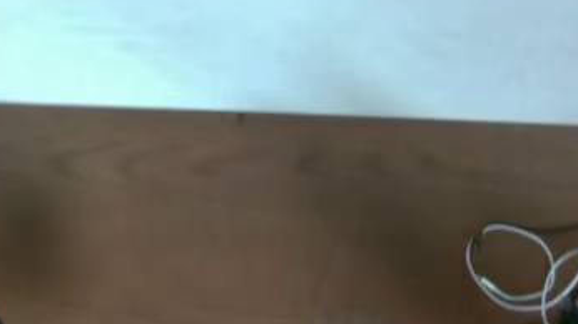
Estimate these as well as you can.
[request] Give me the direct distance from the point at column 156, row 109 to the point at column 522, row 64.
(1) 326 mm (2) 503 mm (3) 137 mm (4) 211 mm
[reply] (2)
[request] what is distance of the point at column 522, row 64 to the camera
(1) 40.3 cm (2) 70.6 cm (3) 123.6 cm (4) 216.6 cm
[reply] (2)
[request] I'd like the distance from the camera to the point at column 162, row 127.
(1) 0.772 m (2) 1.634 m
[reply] (1)
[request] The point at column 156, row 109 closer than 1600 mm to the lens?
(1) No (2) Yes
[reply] (2)
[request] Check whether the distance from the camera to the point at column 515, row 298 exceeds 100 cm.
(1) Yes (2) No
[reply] (2)
